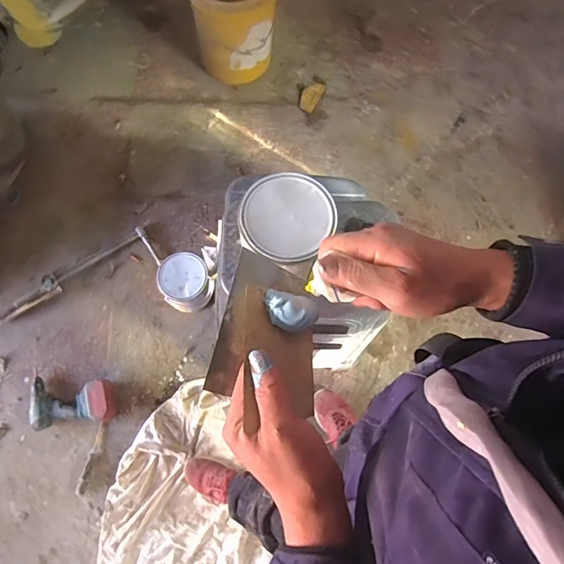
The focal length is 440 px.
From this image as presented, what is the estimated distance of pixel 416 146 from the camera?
1.658 meters

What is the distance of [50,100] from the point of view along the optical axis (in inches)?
66.31

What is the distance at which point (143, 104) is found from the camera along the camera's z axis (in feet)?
5.540

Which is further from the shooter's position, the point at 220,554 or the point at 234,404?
the point at 220,554

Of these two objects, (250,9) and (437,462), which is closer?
(437,462)

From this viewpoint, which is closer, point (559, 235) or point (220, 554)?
point (220, 554)

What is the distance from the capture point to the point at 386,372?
1.420m

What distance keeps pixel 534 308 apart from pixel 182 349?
1202mm

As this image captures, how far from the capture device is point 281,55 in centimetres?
178.3

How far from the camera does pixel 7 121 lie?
1.489m

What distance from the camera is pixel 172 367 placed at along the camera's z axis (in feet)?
4.603

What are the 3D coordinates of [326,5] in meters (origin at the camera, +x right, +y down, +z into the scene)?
(0.177, -1.118, 1.829)

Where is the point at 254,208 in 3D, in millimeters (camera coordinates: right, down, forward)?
(-45, -115, 700)

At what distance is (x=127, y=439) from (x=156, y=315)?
39.6 centimetres

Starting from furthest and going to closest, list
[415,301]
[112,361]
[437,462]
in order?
[112,361] → [415,301] → [437,462]

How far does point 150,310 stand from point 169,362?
19.3 cm

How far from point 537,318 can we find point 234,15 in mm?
1439

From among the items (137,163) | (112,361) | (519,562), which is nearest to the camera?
(519,562)

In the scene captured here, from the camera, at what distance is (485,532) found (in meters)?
0.200

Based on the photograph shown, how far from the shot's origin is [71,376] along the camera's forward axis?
1.388 m

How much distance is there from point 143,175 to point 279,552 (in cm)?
147.8

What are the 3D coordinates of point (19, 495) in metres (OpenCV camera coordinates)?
(-0.793, 0.646, 1.277)

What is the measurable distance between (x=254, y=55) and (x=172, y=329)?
3.354 feet
